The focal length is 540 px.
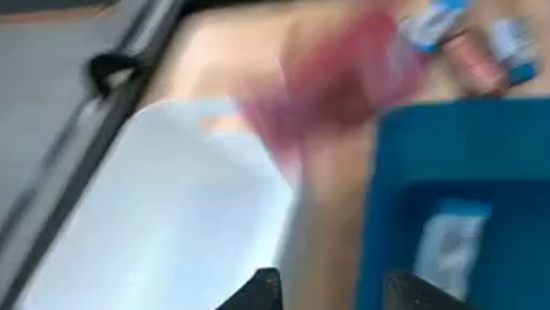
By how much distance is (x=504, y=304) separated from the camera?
314 millimetres

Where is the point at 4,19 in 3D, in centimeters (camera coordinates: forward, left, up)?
(312.3, 153.5, 76.5)

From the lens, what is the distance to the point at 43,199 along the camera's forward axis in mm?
1896

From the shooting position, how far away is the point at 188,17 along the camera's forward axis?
2.206ft

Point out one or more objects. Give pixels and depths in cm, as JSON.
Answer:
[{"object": "white tray", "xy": [166, 244], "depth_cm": 40.9}, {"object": "blue tray", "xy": [545, 209], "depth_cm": 35.3}]

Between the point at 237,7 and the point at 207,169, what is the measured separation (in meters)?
0.292

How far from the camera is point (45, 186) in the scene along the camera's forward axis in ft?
6.391

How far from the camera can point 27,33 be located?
2903 mm

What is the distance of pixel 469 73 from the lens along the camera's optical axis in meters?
0.446

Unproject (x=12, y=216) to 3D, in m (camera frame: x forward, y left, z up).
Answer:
(1.880, 0.920, -0.217)

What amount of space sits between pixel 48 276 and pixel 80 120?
2.002 metres

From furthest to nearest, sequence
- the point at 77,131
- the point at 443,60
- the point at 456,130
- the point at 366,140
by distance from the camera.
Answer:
the point at 77,131 → the point at 443,60 → the point at 366,140 → the point at 456,130

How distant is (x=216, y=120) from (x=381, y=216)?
0.480 feet

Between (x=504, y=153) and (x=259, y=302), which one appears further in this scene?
(x=504, y=153)

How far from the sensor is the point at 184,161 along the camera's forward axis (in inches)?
17.02

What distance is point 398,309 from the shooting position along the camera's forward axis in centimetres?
9.0

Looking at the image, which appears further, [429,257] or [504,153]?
[504,153]

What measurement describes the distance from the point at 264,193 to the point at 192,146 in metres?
0.067
